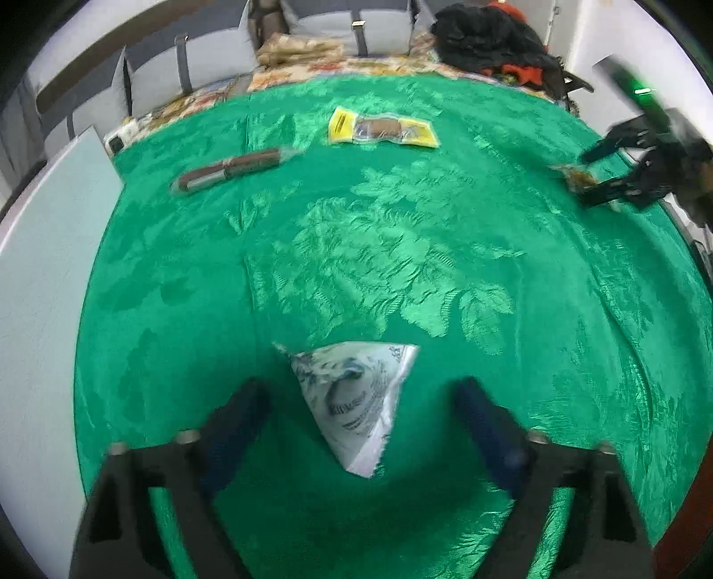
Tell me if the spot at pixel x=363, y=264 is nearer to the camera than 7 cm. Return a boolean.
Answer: false
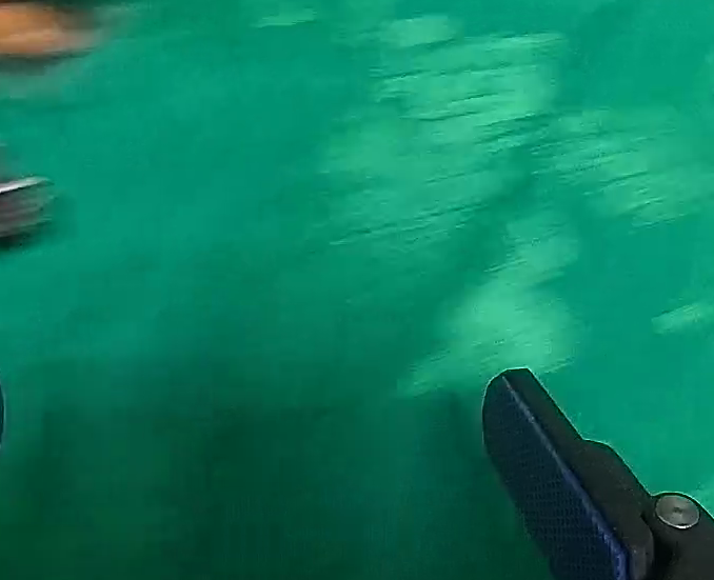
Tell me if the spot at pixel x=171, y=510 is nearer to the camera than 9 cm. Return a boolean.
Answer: false
